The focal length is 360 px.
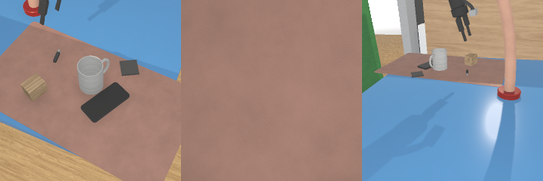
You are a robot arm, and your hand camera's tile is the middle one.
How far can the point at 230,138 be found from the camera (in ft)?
0.969

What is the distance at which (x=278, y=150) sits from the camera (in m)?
0.283

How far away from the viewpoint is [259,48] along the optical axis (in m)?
0.303

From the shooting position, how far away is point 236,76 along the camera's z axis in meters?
0.304

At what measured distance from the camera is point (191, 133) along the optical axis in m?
0.305
